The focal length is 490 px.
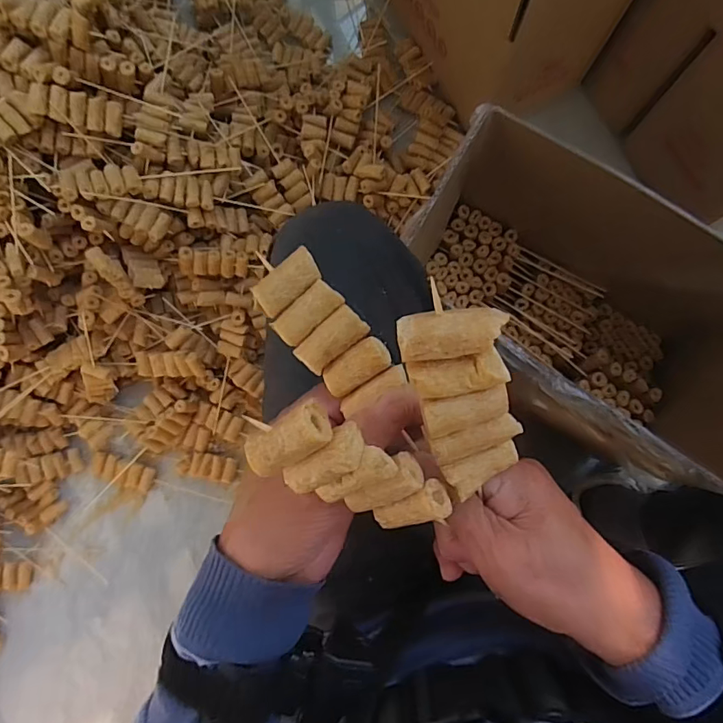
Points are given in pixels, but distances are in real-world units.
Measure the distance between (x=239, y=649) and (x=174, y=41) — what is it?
2.908ft

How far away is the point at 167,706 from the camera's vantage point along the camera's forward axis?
0.811ft

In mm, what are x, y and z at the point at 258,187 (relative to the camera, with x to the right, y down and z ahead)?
(-153, -257, 725)

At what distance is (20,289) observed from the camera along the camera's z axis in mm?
615

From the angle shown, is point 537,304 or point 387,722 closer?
point 387,722

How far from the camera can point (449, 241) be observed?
2.186 feet

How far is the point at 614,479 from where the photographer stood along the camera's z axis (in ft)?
2.138

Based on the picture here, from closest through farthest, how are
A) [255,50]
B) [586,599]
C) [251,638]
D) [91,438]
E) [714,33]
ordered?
[586,599], [251,638], [714,33], [91,438], [255,50]

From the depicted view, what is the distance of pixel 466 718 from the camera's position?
258 millimetres

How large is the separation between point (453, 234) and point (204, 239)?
0.357 metres

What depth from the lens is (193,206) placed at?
0.667 metres

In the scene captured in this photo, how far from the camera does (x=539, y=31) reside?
1.890 feet

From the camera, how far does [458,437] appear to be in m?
0.216

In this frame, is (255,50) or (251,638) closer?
(251,638)

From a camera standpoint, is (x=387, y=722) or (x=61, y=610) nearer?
(x=387, y=722)

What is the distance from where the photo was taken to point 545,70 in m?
0.674

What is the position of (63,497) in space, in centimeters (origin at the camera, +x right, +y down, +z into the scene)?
(-46.9, 21.4, 77.1)

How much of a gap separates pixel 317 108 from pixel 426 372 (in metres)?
0.693

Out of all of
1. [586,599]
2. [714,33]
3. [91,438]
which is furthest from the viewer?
[91,438]

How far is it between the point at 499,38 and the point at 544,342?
1.233 ft

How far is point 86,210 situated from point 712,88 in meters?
0.794

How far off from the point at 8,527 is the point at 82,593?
15.4cm

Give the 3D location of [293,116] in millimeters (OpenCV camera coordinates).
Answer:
(-106, -385, 771)
